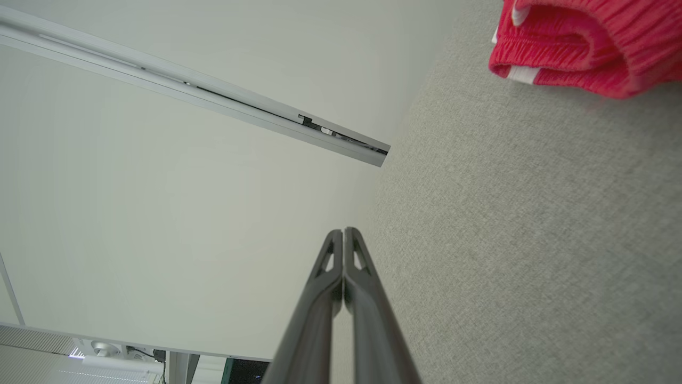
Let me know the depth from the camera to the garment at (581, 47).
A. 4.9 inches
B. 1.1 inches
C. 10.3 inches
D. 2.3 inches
A
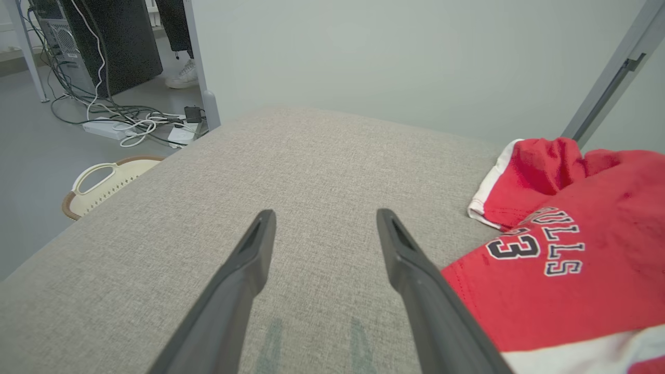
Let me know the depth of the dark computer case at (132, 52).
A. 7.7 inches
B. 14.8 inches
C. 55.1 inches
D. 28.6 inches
C
